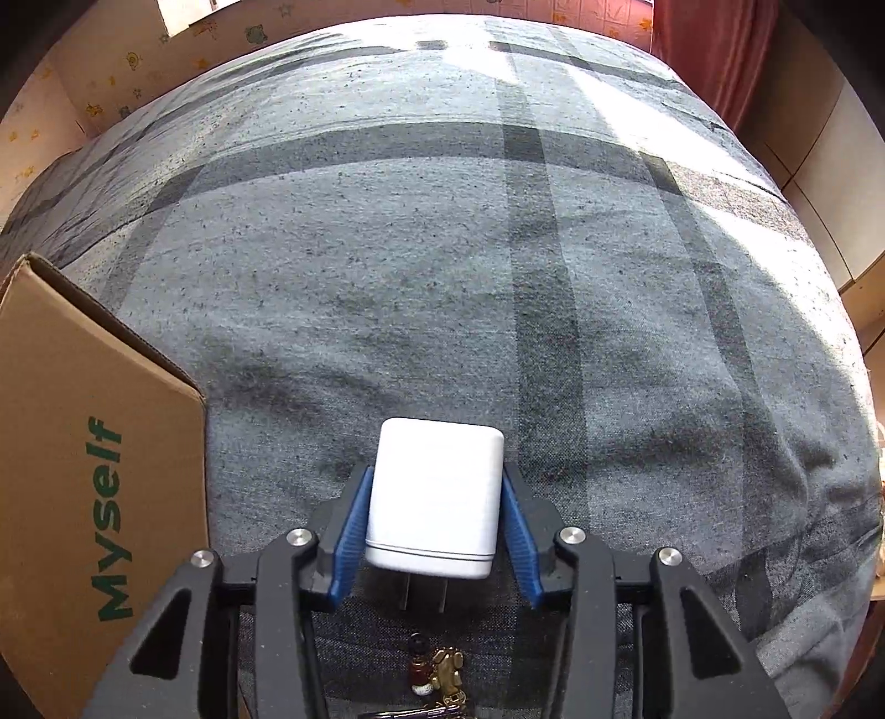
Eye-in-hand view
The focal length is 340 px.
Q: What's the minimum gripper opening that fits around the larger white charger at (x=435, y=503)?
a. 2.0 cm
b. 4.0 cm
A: b. 4.0 cm
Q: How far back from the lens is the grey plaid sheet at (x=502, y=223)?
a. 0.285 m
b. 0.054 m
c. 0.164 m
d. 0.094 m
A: c. 0.164 m
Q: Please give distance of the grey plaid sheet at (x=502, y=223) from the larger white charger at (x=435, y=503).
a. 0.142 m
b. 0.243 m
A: a. 0.142 m
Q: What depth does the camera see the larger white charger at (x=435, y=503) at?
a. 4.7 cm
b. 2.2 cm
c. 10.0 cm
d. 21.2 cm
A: c. 10.0 cm
